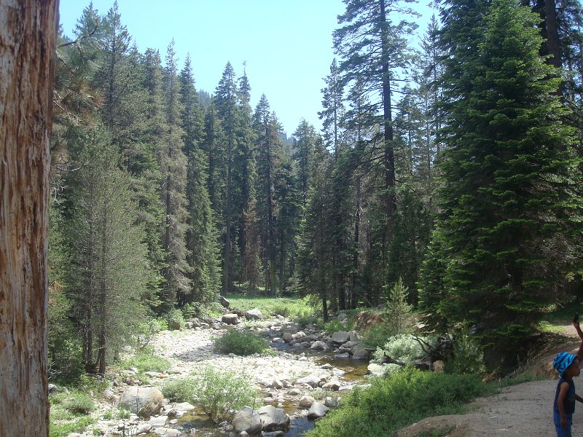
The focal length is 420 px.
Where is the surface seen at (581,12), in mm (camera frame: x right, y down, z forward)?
(10079, -7163, 14445)

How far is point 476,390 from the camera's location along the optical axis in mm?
7582

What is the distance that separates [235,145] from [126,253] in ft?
91.8

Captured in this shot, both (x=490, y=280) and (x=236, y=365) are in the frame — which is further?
(x=236, y=365)

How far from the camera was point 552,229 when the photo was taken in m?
8.64

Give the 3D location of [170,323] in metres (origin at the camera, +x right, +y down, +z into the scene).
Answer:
(-6.74, 5.81, 23.05)

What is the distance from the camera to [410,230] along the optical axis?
18.8m

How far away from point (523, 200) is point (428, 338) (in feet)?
17.4

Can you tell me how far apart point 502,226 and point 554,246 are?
119 centimetres

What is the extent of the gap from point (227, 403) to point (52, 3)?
9.42 meters

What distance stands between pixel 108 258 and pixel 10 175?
1091 centimetres

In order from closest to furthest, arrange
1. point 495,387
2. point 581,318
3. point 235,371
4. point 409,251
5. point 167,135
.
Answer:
point 495,387
point 581,318
point 235,371
point 409,251
point 167,135

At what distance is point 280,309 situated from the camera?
32250mm

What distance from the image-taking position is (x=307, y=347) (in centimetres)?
1953

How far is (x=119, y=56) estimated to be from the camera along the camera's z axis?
20.6 m

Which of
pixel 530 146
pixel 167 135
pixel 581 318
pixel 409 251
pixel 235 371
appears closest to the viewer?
pixel 530 146

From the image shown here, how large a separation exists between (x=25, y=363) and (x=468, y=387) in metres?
7.46

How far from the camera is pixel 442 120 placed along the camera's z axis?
1298 centimetres

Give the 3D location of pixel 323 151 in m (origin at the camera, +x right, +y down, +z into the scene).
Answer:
(2.76, -5.81, 36.16)

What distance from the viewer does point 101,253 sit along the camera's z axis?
486 inches

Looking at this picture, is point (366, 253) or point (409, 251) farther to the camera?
point (366, 253)

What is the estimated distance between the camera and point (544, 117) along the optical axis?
934 centimetres

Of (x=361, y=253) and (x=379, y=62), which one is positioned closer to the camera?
(x=379, y=62)
